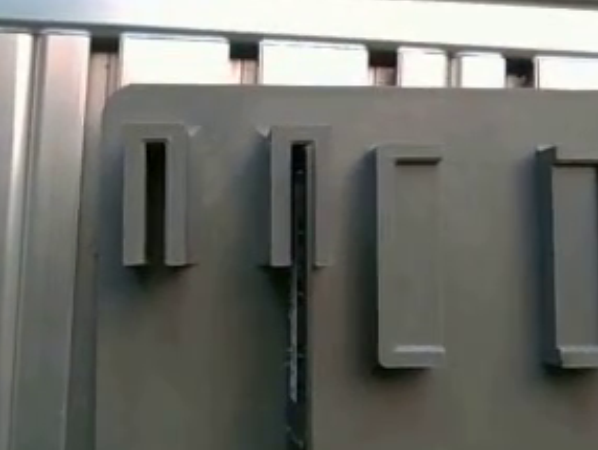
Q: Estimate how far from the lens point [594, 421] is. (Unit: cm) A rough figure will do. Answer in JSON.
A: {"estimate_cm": 23}
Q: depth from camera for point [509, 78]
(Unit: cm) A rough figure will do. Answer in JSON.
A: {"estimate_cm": 25}
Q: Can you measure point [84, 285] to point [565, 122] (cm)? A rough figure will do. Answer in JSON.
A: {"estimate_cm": 14}
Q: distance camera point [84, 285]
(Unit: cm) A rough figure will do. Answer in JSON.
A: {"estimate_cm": 23}
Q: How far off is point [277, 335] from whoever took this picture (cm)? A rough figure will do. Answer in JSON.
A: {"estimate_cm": 23}
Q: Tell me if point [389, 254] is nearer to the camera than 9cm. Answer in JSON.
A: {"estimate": false}
